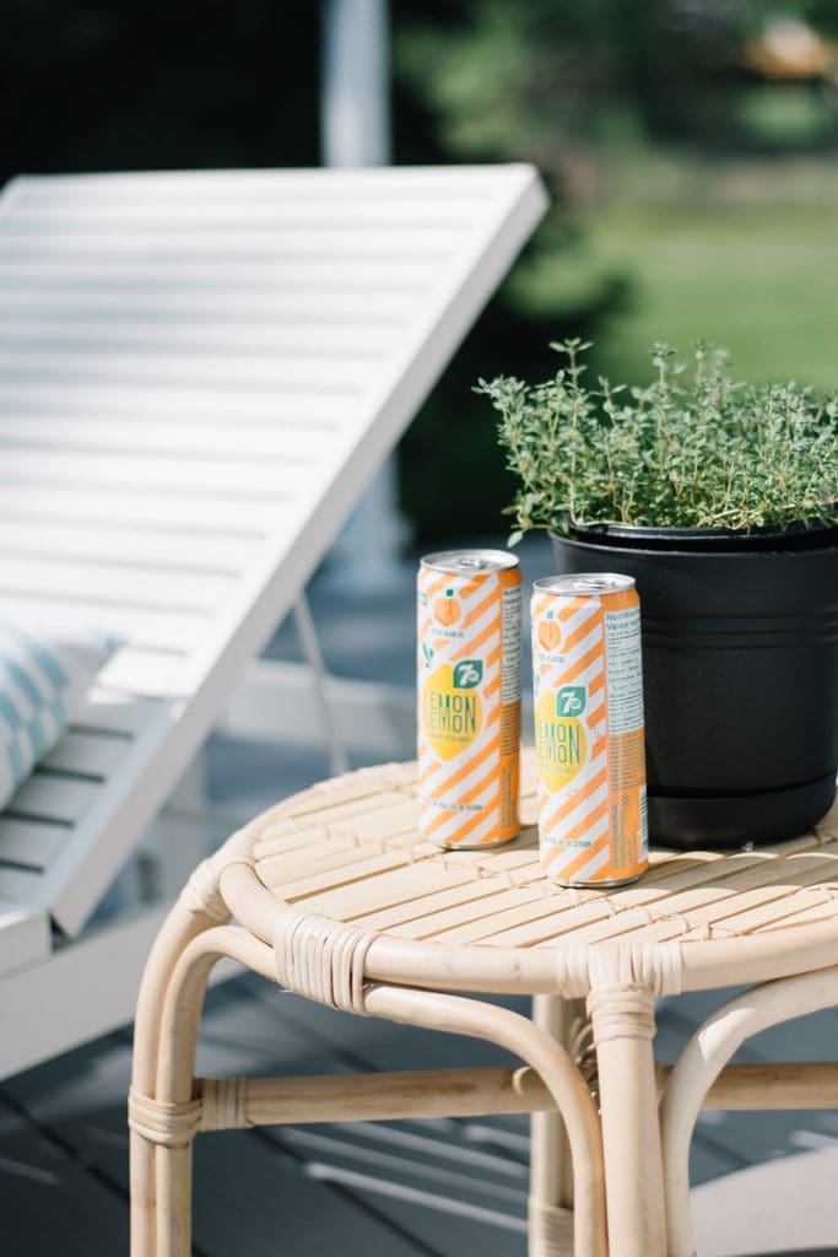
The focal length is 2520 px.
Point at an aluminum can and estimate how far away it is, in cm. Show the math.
Position in the image: (588, 729)
Endpoints: (583, 576), (595, 885)
Size in pixels = √((595 - 583)² + (885 - 576)²) = 309 px
True size ≈ 15.7 cm
Distance = focal length × true size / size in pixels = 2520 × 15.7 / 309 = 128.0 cm
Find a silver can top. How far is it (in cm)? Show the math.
Position in the image: (584, 583)
Endpoints: (533, 586), (633, 581)
Size in pixels = √((633 - 533)² + (586 - 581)²) = 100 px
True size ≈ 5.2 cm
Distance = focal length × true size / size in pixels = 2520 × 5.2 / 100 = 131.0 cm
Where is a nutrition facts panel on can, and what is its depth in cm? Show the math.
Position in the image: (625, 670)
Endpoints: (623, 609), (625, 732)
Size in pixels = √((625 - 623)² + (732 - 609)²) = 123 px
True size ≈ 6.3 cm
Distance = focal length × true size / size in pixels = 2520 × 6.3 / 123 = 129.1 cm
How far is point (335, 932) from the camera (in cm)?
124.6
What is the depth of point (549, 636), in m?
1.28
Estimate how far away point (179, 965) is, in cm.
138.5
